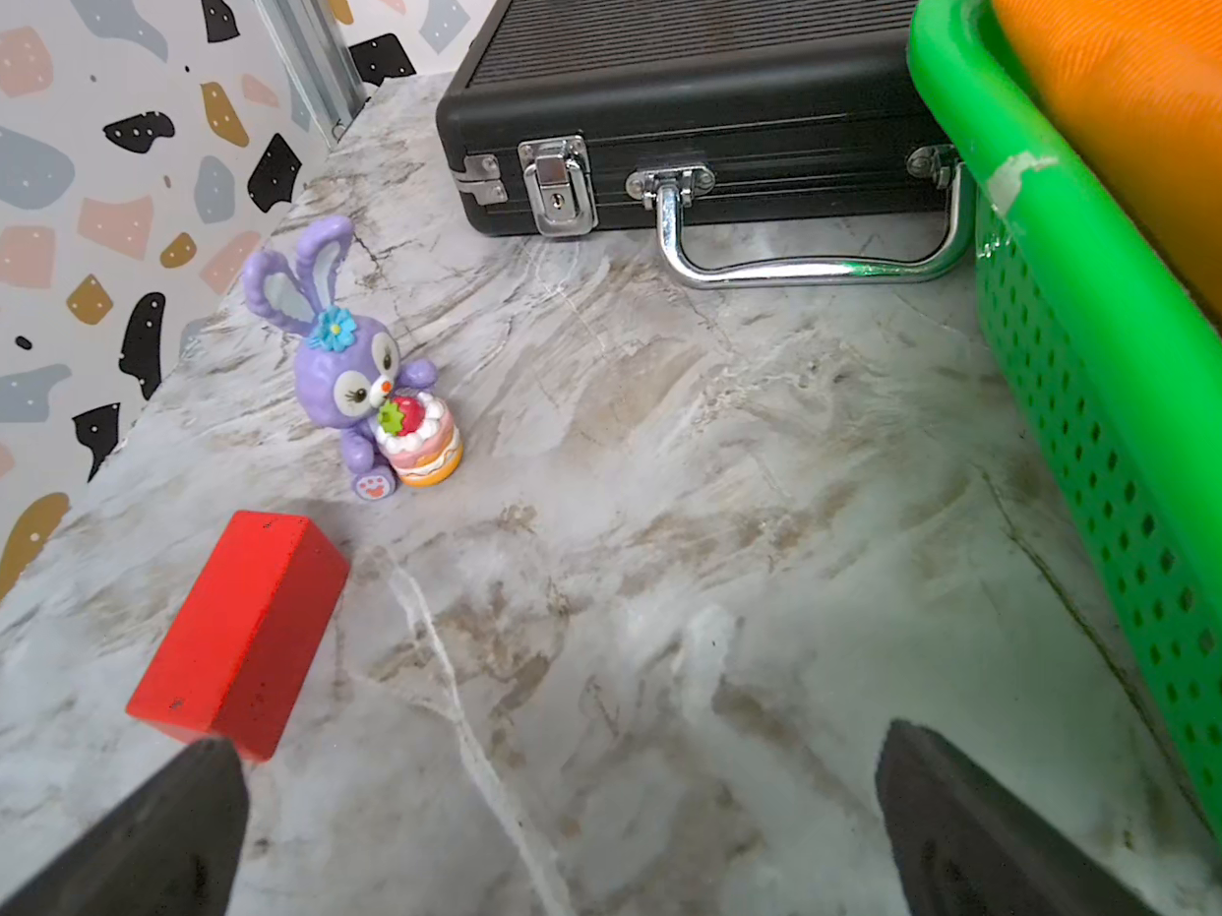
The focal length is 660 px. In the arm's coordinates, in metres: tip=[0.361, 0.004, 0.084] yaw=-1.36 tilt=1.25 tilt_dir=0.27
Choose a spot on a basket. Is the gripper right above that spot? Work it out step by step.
Basket: at (1160, 397)
Where the gripper would land: (627, 864)
Gap right in the image ≈ 0.089 m
Gap up in the image ≈ 0.032 m
Image right, in the arm's axes = (cos(yaw), sin(yaw)) = (cos(-1.36), sin(-1.36)) = (0.209, -0.978)
Image up, in the arm's axes = (-sin(yaw), cos(yaw)) = (0.978, 0.209)
Move = gap right × image right + gap up × image up = 0.089 × (0.209, -0.978) + 0.032 × (0.978, 0.209) = (0.050, -0.080) m
Goal = tip + move = (0.361, 0.004) + (0.050, -0.080) = (0.411, -0.076) m
Distance to move = √(0.050² + (-0.080)²) = 0.094 m
Lined up (within 0.02 m)? 0.094 ≥ 0.02, so no
